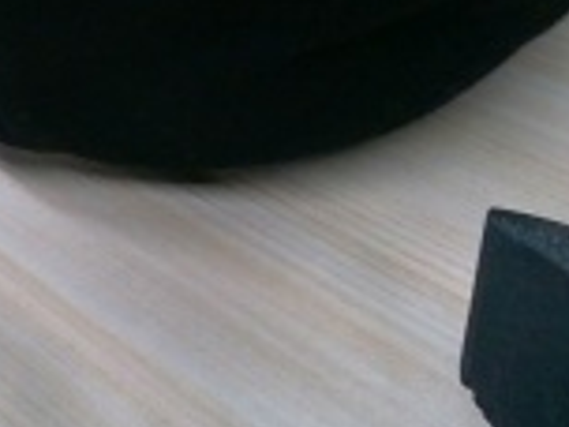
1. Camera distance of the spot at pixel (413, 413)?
Roughly 13.6 centimetres.
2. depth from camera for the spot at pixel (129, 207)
The camera is 15.6 centimetres from the spot at pixel (129, 207).
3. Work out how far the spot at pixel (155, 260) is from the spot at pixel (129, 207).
Estimated: 1.3 centimetres.
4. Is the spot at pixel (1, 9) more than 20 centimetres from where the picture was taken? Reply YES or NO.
NO
